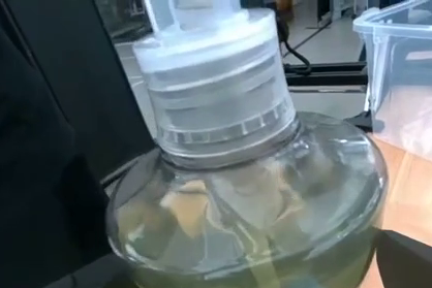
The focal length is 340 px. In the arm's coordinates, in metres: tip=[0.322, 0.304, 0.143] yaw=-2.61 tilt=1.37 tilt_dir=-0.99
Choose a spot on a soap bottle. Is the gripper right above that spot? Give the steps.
Soap bottle: pixel (244, 227)
Spot straight below the gripper: (273, 244)
Offset right in the picture ≈ -0.006 m
Offset up in the picture ≈ -0.018 m (as if seen from straight overhead; perspective puts the point's pixel above the landing spot)
Picture right, in the arm's axes = (cos(yaw), sin(yaw)) = (cos(-2.61), sin(-2.61)) = (-0.862, -0.507)
Picture up, in the arm's axes = (-sin(yaw), cos(yaw)) = (0.507, -0.862)
Move = offset right · picture right + offset up · picture up = -0.006 · (-0.862, -0.507) + (-0.018) · (0.507, -0.862) = (-0.004, 0.019) m
New position = tip + move = (0.322, 0.304) + (-0.004, 0.019) = (0.318, 0.323) m
Length of the move = √((-0.004)² + 0.019²) = 0.019 m
Lined up (within 0.02 m)? 0.019 < 0.02, so yes
